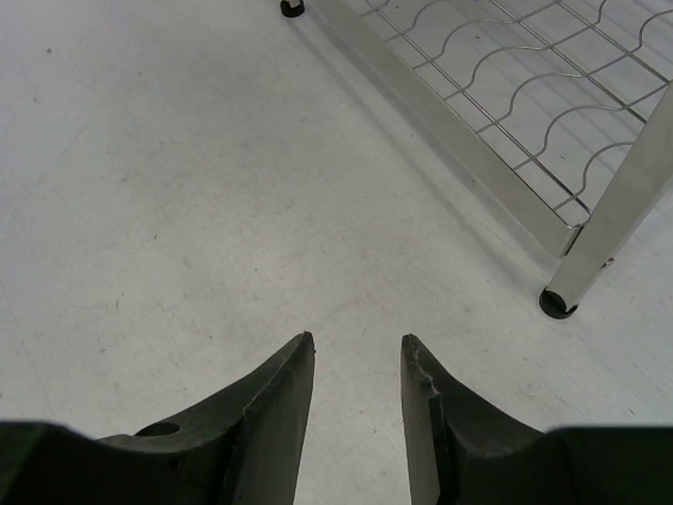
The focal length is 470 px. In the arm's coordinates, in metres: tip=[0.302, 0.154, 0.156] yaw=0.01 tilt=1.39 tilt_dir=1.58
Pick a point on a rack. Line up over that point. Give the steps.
Rack: at (557, 98)
Spot straight below the gripper: (373, 440)
Error right in the image ≈ 0.151 m
Error up in the image ≈ 0.271 m
Image right, in the arm's axes = (cos(yaw), sin(yaw)) = (cos(0.01), sin(0.01)) = (1.000, 0.010)
Image up, in the arm's axes = (-sin(yaw), cos(yaw)) = (-0.010, 1.000)
Move = error right × image right + error up × image up = 0.151 × (1.000, 0.010) + 0.271 × (-0.010, 1.000) = (0.148, 0.273) m
New position = tip + move = (0.302, 0.154) + (0.148, 0.273) = (0.450, 0.427) m
Distance to move = √(0.148² + 0.273²) = 0.311 m
Lined up before moving (within 0.02 m)? 0.311 ≥ 0.02, so no
